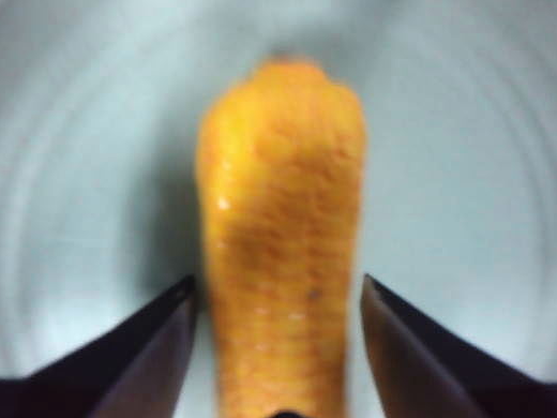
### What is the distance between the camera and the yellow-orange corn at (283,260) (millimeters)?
104

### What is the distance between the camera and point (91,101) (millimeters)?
120

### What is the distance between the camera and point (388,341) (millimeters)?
109

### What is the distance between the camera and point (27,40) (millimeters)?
107

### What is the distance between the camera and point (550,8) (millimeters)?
121

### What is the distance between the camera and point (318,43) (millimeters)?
128

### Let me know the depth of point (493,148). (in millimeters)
139

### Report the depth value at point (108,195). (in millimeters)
128

